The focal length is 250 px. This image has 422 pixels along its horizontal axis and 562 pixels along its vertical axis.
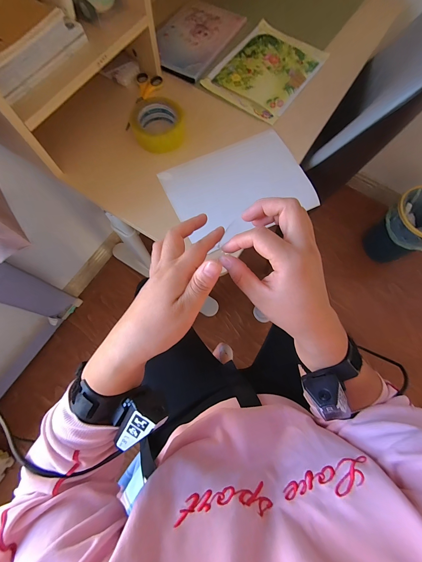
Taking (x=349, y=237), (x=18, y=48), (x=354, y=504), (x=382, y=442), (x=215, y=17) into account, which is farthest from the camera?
(x=349, y=237)

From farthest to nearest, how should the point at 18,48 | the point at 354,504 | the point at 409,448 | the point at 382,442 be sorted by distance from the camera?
the point at 18,48 > the point at 382,442 > the point at 409,448 > the point at 354,504

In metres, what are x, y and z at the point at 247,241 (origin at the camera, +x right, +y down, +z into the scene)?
(0.033, -0.036, 0.225)

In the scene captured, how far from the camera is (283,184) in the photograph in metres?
0.52

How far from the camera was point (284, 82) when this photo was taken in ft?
1.90

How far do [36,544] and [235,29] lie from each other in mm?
984

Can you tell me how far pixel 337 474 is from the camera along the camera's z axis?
23.5 centimetres

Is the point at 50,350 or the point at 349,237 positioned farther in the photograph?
the point at 349,237

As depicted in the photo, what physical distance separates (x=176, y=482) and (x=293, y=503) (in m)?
0.12

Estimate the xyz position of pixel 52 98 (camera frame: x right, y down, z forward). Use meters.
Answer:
(-0.281, -0.325, 0.437)

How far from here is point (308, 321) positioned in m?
0.23

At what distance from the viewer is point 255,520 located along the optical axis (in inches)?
8.65

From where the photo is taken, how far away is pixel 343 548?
187mm

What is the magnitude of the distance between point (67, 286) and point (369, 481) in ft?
3.72

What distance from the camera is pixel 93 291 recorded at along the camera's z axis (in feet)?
3.79

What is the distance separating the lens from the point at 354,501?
0.21 m

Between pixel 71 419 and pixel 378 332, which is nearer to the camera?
pixel 71 419

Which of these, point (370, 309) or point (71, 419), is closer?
point (71, 419)

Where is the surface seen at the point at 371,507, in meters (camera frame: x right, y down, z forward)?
(0.129, 0.183, 0.199)

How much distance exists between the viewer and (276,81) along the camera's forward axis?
578mm

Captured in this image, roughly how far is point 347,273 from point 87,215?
1.16 metres

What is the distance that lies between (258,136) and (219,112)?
10.7cm

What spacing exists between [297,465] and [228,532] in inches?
3.99
